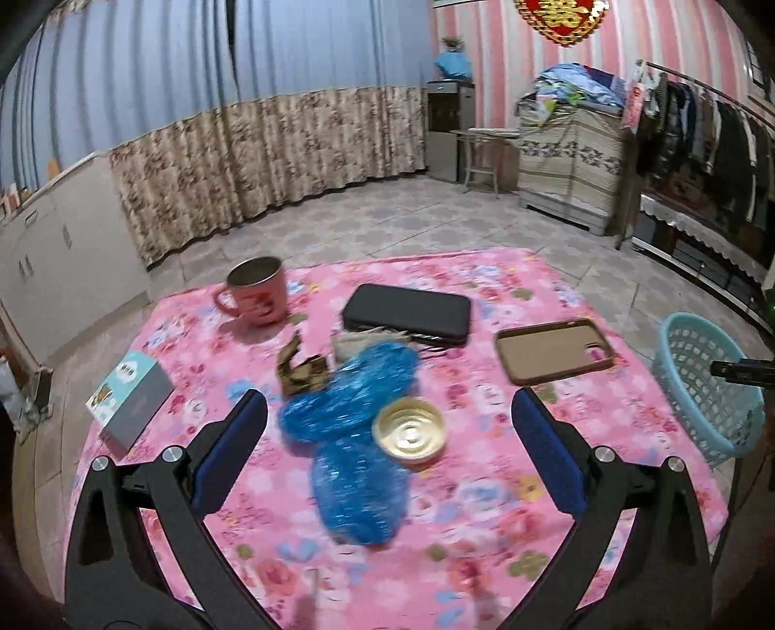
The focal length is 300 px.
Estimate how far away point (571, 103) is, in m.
1.323
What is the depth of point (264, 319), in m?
0.358
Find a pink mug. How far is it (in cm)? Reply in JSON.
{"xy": [255, 296], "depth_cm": 33.3}
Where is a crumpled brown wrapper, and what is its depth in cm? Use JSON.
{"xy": [298, 369], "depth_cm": 27.9}
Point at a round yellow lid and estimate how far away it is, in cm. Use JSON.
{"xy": [410, 432], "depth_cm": 24.3}
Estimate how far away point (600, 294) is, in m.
1.153
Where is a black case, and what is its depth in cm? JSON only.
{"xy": [407, 313], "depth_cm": 35.6}
